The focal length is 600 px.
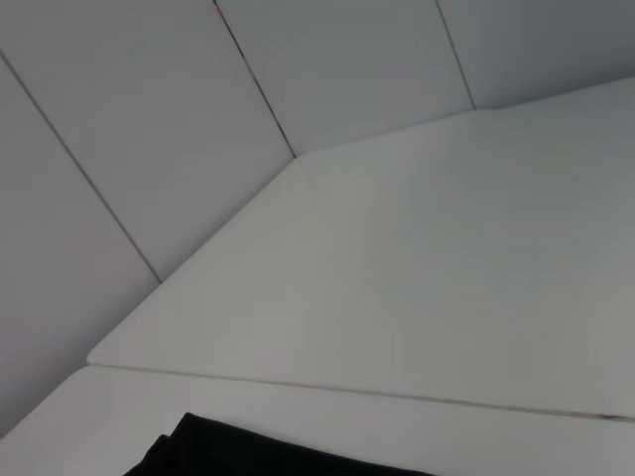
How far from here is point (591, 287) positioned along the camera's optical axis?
1.608 feet

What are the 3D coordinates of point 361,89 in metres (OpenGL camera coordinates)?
(0.065, 0.253, -1.013)

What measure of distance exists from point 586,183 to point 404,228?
0.21 metres

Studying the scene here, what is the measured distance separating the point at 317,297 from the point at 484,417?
0.29 meters

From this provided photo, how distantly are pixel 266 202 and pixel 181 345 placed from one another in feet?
1.24

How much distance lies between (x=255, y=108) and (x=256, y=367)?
0.63m

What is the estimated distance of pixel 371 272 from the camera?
2.216ft

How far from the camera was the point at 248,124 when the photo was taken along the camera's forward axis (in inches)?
43.63

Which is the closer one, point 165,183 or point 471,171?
point 471,171

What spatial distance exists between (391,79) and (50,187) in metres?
0.54

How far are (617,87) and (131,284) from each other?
29.45 inches

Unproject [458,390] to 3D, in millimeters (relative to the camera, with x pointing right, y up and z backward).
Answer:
(103, -115, -460)

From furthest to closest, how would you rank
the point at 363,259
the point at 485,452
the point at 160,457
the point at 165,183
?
the point at 165,183
the point at 363,259
the point at 160,457
the point at 485,452

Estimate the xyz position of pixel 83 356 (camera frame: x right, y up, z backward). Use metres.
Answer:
(-0.350, -0.171, -0.887)

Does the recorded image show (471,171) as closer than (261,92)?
Yes

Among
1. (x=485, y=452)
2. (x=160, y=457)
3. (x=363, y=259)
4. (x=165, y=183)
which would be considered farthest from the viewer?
(x=165, y=183)

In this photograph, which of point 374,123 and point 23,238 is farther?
point 374,123

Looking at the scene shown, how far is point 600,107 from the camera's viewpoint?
0.76 meters

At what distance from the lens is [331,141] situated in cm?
112.4

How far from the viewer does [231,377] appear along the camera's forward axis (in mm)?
626

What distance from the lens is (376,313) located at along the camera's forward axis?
600 millimetres

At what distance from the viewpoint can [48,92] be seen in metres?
0.86

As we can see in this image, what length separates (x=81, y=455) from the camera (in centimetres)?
63.5
